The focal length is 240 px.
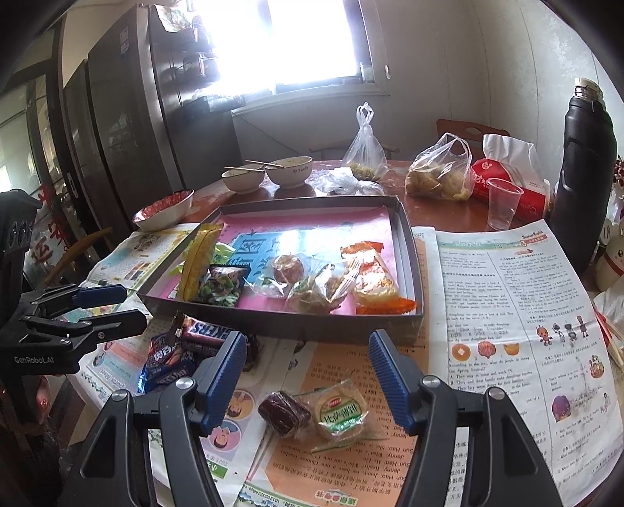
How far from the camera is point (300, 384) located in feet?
0.571

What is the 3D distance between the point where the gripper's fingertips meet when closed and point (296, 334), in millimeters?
74

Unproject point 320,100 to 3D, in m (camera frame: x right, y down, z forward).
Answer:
(0.061, -0.954, 1.074)

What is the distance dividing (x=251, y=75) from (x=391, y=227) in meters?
1.439

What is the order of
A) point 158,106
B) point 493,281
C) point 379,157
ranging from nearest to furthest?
point 493,281, point 379,157, point 158,106

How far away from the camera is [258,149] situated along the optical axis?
1.310 meters

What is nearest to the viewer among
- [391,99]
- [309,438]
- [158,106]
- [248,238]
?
[309,438]

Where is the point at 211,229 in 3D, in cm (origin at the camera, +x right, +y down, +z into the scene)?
(-11.6, -5.1, 26.3)

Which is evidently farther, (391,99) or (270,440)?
(391,99)

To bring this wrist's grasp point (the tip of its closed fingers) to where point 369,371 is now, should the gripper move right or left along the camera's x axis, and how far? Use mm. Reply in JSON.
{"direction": "right", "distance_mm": 46}

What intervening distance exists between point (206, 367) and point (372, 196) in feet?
1.049

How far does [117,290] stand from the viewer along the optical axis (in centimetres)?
17.8

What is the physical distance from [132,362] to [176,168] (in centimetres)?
93.4

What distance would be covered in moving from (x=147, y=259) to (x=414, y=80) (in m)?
1.410

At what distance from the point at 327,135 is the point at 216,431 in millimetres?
1401

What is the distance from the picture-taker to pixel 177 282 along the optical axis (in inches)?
11.27

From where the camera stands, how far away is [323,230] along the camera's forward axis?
1.078ft

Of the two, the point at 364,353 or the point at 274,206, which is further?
the point at 274,206

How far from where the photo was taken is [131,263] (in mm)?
377

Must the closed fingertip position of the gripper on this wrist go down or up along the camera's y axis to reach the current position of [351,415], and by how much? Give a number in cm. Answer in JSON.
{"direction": "down", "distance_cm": 5.3}

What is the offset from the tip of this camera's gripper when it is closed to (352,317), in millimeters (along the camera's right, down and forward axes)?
(30, -4, 41)

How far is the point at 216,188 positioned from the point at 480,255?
0.699 meters

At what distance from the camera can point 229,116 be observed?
44.70 inches

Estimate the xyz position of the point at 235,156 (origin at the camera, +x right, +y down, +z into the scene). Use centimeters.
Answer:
(-44.8, -70.1, 127.5)

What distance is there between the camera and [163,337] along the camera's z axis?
19.5cm

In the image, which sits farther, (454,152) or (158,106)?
(158,106)

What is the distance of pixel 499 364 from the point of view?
0.480ft
